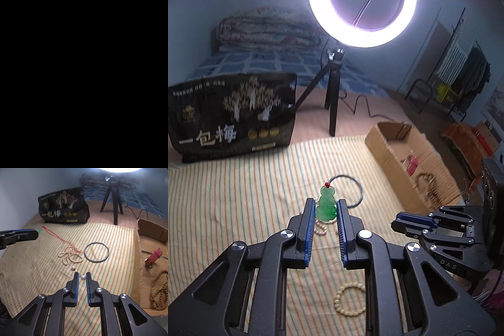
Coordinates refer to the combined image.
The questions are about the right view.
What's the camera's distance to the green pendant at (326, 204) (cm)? Roughly 12.1 centimetres
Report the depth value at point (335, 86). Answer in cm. Roughly 31.2 centimetres
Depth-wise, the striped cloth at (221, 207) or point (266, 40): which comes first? The striped cloth at (221, 207)
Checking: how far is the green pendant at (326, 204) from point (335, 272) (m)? Roughly 0.147 metres
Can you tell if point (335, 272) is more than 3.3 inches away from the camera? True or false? True
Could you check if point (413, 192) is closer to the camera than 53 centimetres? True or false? True
